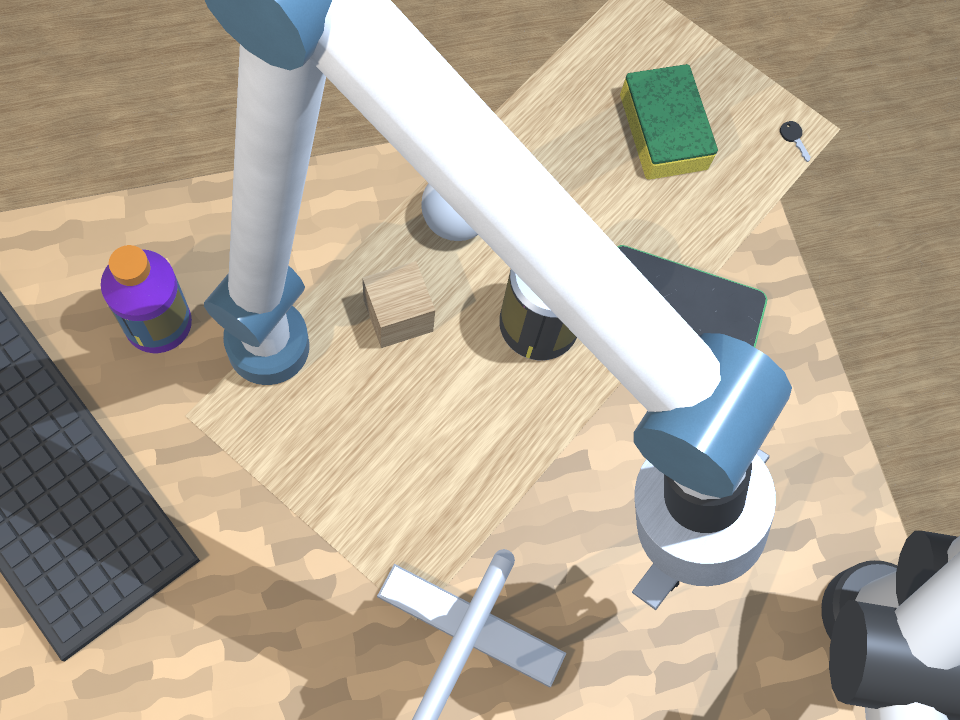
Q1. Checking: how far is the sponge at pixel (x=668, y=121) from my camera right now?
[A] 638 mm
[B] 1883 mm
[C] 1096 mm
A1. [C]

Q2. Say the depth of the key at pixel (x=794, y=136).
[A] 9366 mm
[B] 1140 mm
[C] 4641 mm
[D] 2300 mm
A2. [B]

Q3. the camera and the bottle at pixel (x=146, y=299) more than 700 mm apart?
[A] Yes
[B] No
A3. [A]

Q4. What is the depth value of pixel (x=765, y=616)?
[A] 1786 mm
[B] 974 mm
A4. [B]

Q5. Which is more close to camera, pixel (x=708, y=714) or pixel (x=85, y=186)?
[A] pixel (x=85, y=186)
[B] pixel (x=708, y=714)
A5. [B]

